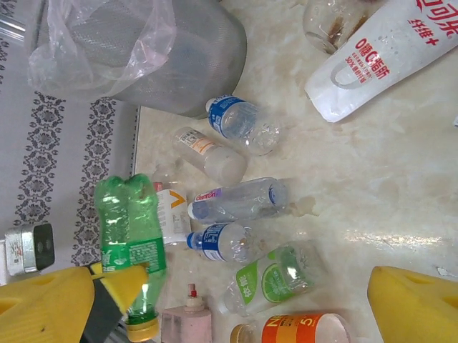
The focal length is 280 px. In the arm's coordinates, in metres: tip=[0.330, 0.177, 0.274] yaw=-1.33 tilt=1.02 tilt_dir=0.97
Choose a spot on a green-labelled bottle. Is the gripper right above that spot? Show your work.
Green-labelled bottle: at (131, 234)
Going straight down, the gripper lands at: (429, 255)
Error right in the picture ~ -0.188 m
Error up in the picture ~ 0.020 m
Picture right, in the arm's axes = (cos(yaw), sin(yaw)) = (cos(-1.33), sin(-1.33)) = (0.238, -0.971)
Picture up, in the arm's axes = (-sin(yaw), cos(yaw)) = (0.971, 0.238)
Move = error right * picture right + error up * picture up = -0.188 * (0.238, -0.971) + 0.020 * (0.971, 0.238) = (-0.025, 0.187) m
Target = tip + move = (0.330, 0.177) + (-0.025, 0.187) = (0.305, 0.364) m
Distance to move = sqrt((-0.025)**2 + 0.187**2) = 0.189 m
Lined up (within 0.02 m)? 0.189 >= 0.02, so no
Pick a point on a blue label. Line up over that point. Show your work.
Blue label: at (218, 108)
Going straight down, the gripper lands at: (429, 255)
Error right in the picture ~ -0.228 m
Error up in the picture ~ 0.212 m
Picture right, in the arm's axes = (cos(yaw), sin(yaw)) = (cos(-1.33), sin(-1.33)) = (0.238, -0.971)
Picture up, in the arm's axes = (-sin(yaw), cos(yaw)) = (0.971, 0.238)
Move = error right * picture right + error up * picture up = -0.228 * (0.238, -0.971) + 0.212 * (0.971, 0.238) = (0.152, 0.272) m
Target = tip + move = (0.330, 0.177) + (0.152, 0.272) = (0.482, 0.449) m
Distance to move = sqrt(0.152**2 + 0.272**2) = 0.312 m
Lined up to begin with (within 0.02 m)? 0.312 >= 0.02, so no
